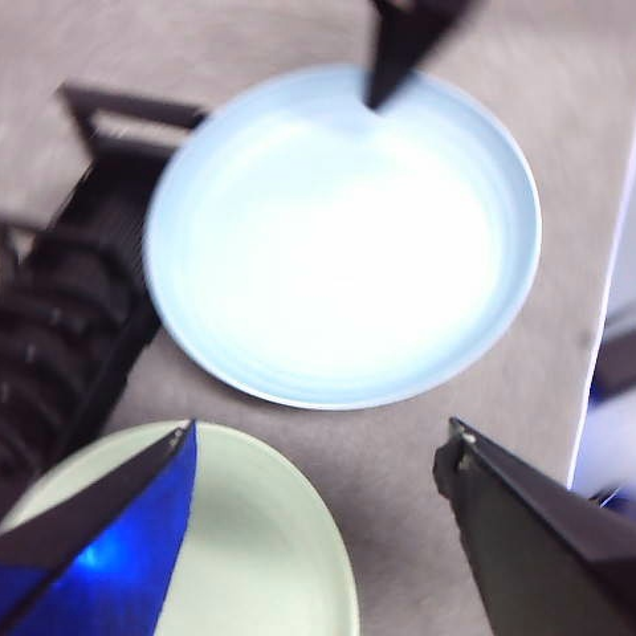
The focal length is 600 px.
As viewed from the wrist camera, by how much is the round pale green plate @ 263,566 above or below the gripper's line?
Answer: 160 millimeters down
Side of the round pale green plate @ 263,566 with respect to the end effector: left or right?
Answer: Left
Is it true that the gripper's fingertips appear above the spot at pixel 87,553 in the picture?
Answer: Yes
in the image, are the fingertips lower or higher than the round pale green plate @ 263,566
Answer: Higher
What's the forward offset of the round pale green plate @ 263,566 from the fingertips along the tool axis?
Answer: 135 millimeters
